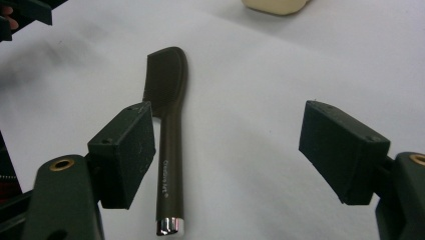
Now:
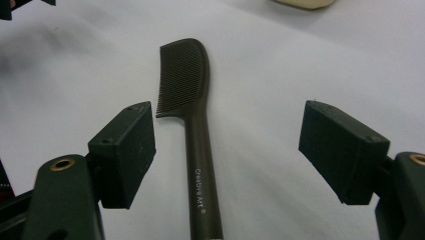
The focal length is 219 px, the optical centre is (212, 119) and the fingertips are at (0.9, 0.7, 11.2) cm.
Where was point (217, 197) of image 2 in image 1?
[182, 185]
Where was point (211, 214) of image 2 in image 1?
[175, 198]
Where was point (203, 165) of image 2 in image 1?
[172, 157]
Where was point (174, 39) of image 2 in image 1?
[160, 47]
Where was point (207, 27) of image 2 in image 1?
[189, 35]
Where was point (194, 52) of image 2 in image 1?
[176, 59]
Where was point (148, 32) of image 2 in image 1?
[138, 42]
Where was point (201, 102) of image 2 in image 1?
[177, 104]
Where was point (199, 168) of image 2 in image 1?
[167, 160]
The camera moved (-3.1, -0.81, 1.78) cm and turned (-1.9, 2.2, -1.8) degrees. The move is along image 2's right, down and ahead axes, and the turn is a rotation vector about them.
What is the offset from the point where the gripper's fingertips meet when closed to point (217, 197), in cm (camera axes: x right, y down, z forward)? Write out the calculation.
In image 1: (182, 185)
Lens distortion: small
Without the rotation = (182, 185) rotated by (1.9, -2.2, 1.8) degrees = (172, 176)
Parallax in x = 172 − 217 = -45 px
Pixels from centre = 172 − 212 = -40 px
Depth = (focal length × move right − pixels from centre × move ahead) / parallax = (219 × (-3.1) − (-40) × 1.78) / (-45) = (-678.9 − (-71.2)) / (-45) = -607.7 / (-45) = 13.5 cm
Right of the camera = (x − centre x) × depth / focal length = (217 − 212) × 13.5 / 219 = 0.3 cm
Down from the camera = (y − centre y) × depth / focal length = (197 − 119) × 13.5 / 219 = 4.8 cm
From the fingertips = (right, down, depth) − fingertips = (0.3, 4.8, 13.5) − (0.9, 0.7, 11.2) = (-0.6, 4.1, 2.3) cm
Would closing now pinch that exact spot? no
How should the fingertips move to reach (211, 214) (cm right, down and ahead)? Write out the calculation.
In image 1: (175, 198)
Lens distortion: small
Without the rotation = (175, 198) rotated by (1.9, -2.2, 1.8) degrees = (164, 189)
Parallax in x = 164 − 211 = -47 px
Pixels from centre = 164 − 212 = -48 px
Depth = (focal length × move right − pixels from centre × move ahead) / parallax = (219 × (-3.1) − (-48) × 1.78) / (-47) = (-678.9 − (-85.44)) / (-47) = -593.46 / (-47) = 12.6 cm
Right of the camera = (x − centre x) × depth / focal length = (211 − 212) × 12.6 / 219 = -0.1 cm
Down from the camera = (y − centre y) × depth / focal length = (214 − 119) × 12.6 / 219 = 5.5 cm
From the fingertips = (right, down, depth) − fingertips = (-0.1, 5.5, 12.6) − (0.9, 0.7, 11.2) = (-1.0, 4.8, 1.4) cm
Would closing now pinch that exact spot? no
